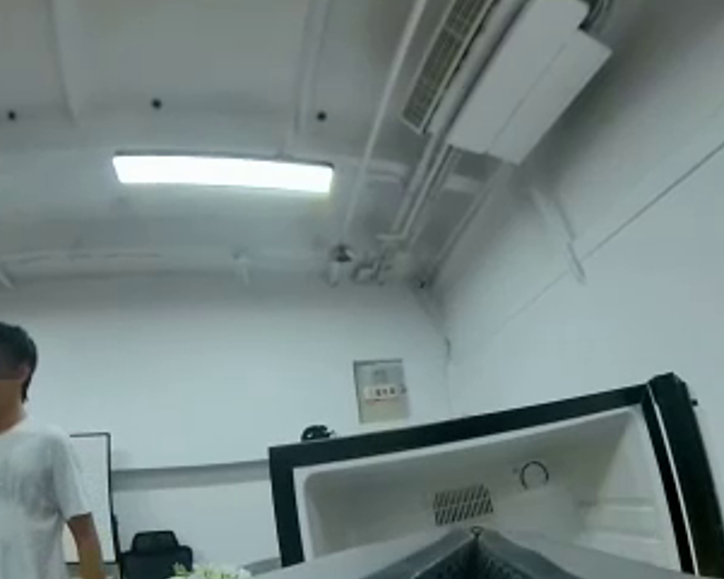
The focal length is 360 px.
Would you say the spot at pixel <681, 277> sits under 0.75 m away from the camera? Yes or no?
No.

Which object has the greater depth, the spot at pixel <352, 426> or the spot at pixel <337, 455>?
Looks like the spot at pixel <352, 426>.

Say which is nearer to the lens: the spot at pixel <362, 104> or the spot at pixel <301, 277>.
The spot at pixel <362, 104> is in front.

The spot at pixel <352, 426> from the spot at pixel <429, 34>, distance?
About 2.81 m apart.

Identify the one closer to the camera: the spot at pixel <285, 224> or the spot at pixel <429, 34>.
The spot at pixel <429, 34>, it seems.

